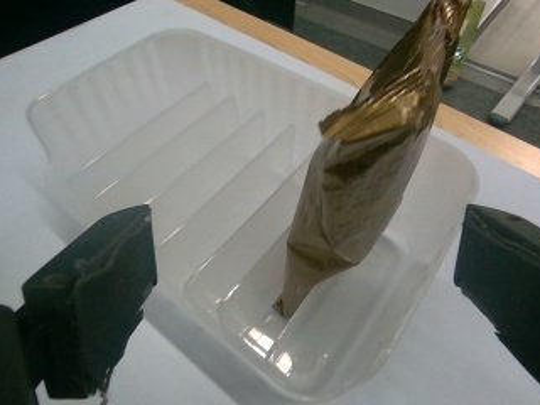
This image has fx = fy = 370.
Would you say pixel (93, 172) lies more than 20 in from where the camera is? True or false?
False

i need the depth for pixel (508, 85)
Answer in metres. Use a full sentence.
From the viewpoint of this photo, pixel (508, 85) is 1.367 m away.

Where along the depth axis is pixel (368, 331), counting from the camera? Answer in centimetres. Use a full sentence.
The distance between the lens and pixel (368, 331) is 22.6 cm.

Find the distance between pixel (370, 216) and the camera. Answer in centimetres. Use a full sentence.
In camera coordinates, pixel (370, 216) has a depth of 12.4 cm.

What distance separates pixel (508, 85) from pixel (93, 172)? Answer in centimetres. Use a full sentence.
The Euclidean distance from pixel (508, 85) to pixel (93, 172) measures 158.3 cm.

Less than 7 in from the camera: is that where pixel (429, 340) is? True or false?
False

